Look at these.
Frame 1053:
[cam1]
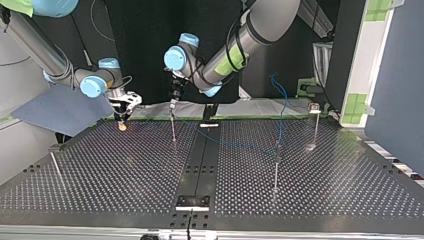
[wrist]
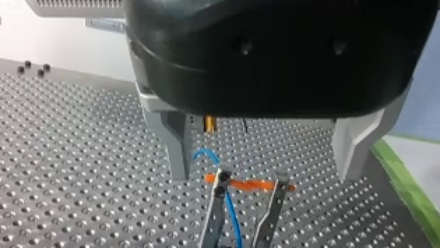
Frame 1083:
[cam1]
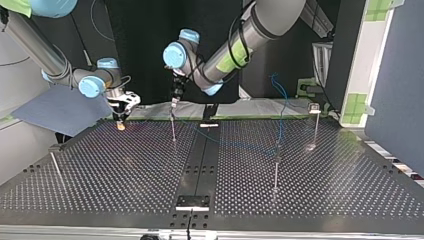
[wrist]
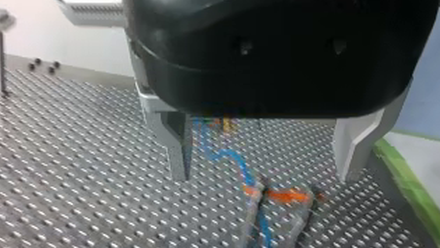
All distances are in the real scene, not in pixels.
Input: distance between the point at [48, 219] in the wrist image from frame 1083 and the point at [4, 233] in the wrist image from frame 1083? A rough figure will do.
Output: Approximately 4 centimeters.
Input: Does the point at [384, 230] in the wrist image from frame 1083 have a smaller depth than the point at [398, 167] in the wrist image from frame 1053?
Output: Yes.
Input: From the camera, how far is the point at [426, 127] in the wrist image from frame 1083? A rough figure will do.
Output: Approximately 84 centimeters.
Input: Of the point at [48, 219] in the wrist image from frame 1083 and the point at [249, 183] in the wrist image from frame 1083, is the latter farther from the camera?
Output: Yes.
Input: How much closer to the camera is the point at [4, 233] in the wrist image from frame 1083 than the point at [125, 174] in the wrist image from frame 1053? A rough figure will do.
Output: 10 centimeters.
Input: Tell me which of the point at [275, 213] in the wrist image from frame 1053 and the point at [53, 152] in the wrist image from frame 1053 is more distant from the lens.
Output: The point at [53, 152] in the wrist image from frame 1053.
